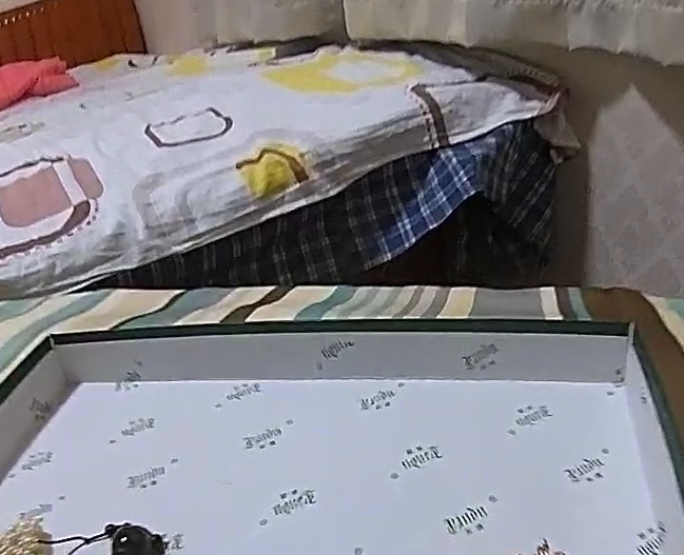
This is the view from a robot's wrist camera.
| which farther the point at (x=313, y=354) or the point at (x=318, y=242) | The point at (x=318, y=242). |
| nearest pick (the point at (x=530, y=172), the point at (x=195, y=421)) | The point at (x=195, y=421). |
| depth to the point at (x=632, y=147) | 85cm. |
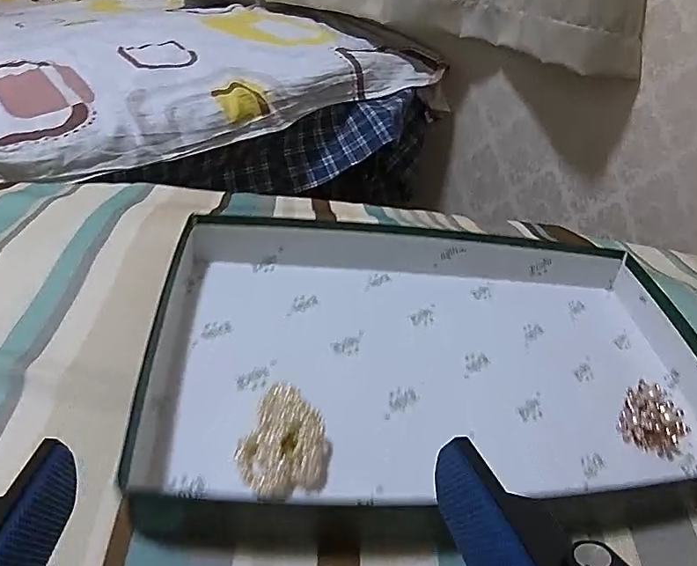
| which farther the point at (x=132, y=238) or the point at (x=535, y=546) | The point at (x=132, y=238). |
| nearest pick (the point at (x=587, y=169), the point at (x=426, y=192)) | The point at (x=587, y=169). |
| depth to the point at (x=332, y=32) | 99cm. |
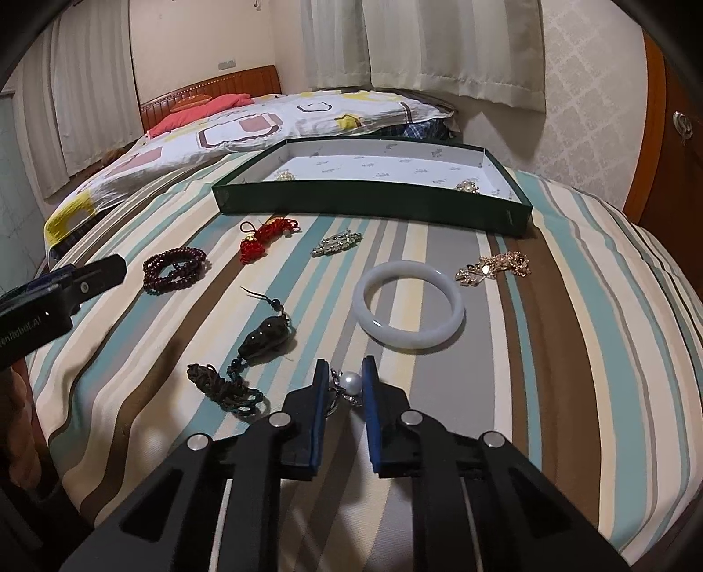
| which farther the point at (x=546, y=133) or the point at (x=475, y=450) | The point at (x=546, y=133). |
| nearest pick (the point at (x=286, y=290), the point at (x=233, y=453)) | The point at (x=233, y=453). |
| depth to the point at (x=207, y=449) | 6cm. |
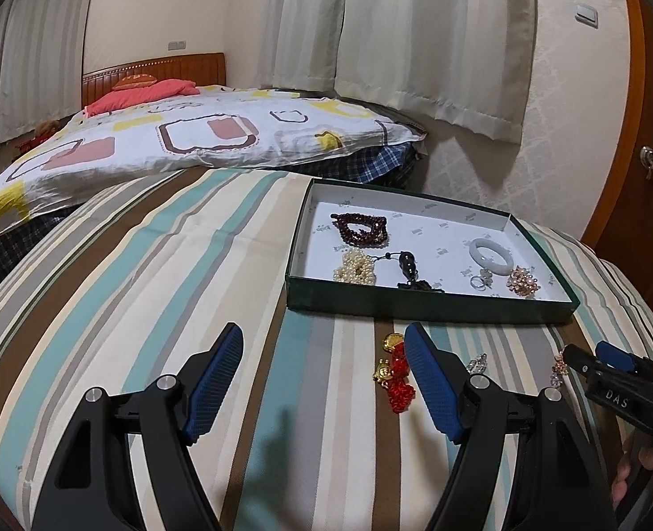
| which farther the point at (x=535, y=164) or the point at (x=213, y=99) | The point at (x=213, y=99). |
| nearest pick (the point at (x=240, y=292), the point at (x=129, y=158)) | The point at (x=240, y=292). |
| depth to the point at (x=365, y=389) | 17cm. |
